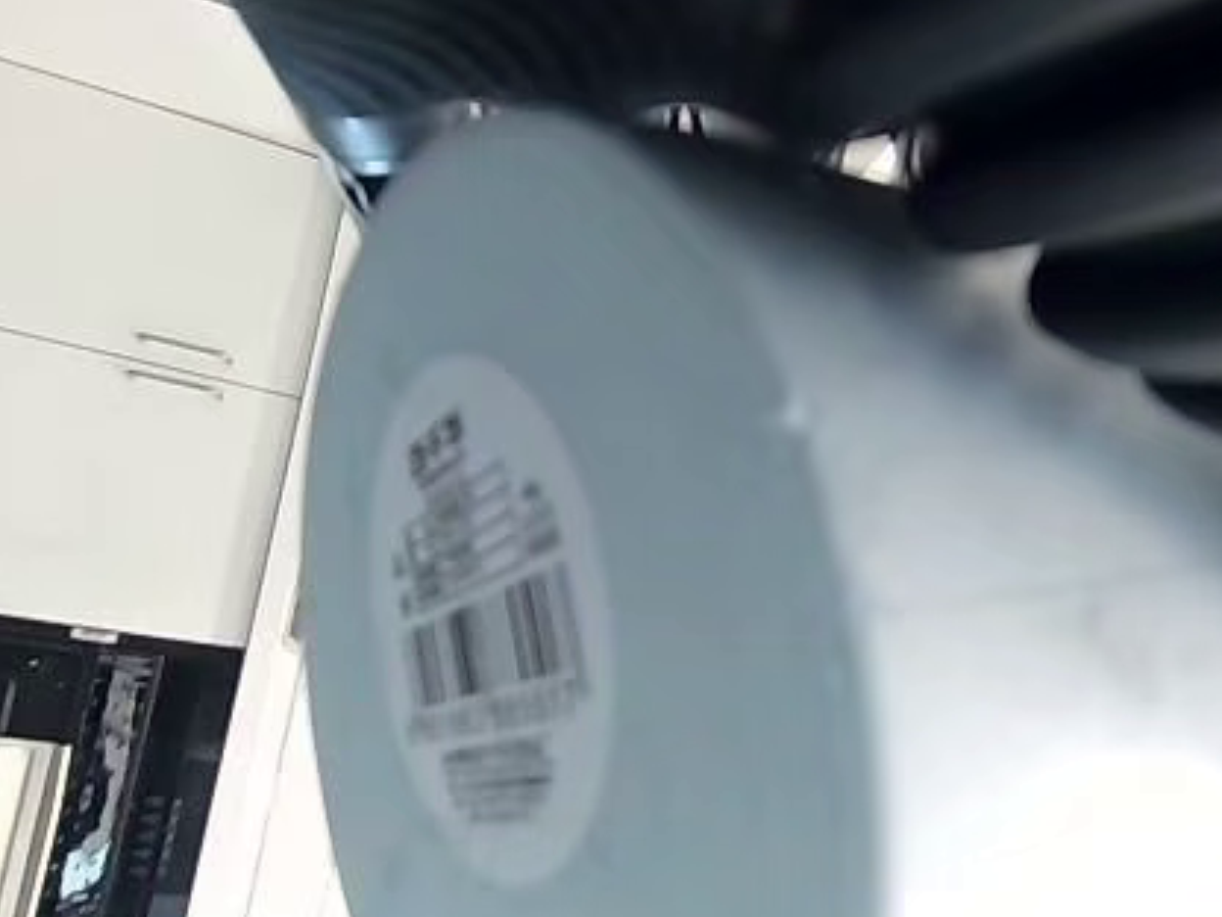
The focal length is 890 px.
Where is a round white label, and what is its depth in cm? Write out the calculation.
Pixel: (492, 606)
Endpoints: (455, 356), (530, 882)
Size in pixels = sqrt((530 - 455)**2 + (882 - 356)**2) = 531 px
True size ~ 4.3 cm
Distance from the camera = focal length * true size / size in pixels = 890 * 4.3 / 531 = 7.2 cm
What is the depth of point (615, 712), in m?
0.063
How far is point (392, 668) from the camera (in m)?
0.086
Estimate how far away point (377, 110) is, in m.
0.078
